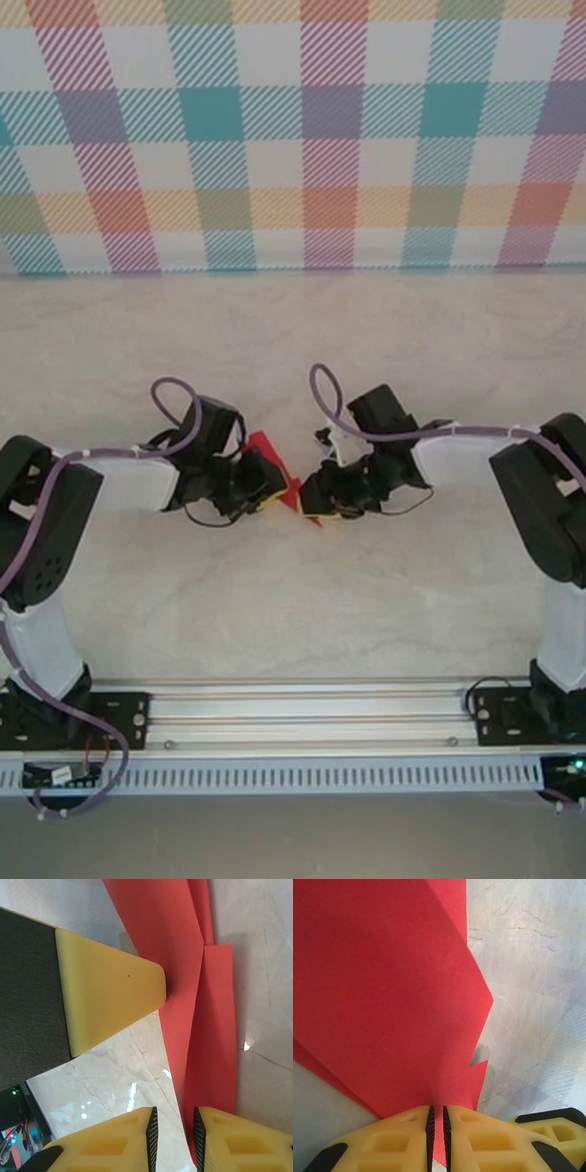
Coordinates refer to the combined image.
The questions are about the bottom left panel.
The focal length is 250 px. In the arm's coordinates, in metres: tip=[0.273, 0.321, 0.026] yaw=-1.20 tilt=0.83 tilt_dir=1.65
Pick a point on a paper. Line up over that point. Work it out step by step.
Paper: at (208, 1037)
Going straight down, the gripper lands at: (193, 1108)
Error right in the image ≈ 0.006 m
Error up in the image ≈ 0.031 m
Image right, in the arm's axes = (cos(yaw), sin(yaw)) = (cos(-1.20), sin(-1.20)) = (0.362, -0.932)
Image up, in the arm's axes = (-sin(yaw), cos(yaw)) = (0.932, 0.362)
Move = error right × image right + error up × image up = 0.006 × (0.362, -0.932) + 0.031 × (0.932, 0.362) = (0.031, 0.006) m
Goal = tip + move = (0.273, 0.321) + (0.031, 0.006) = (0.304, 0.327) m
Distance to move = √(0.031² + 0.006²) = 0.032 m
Lined up before the move (within 0.02 m)? 0.032 ≥ 0.02, so no
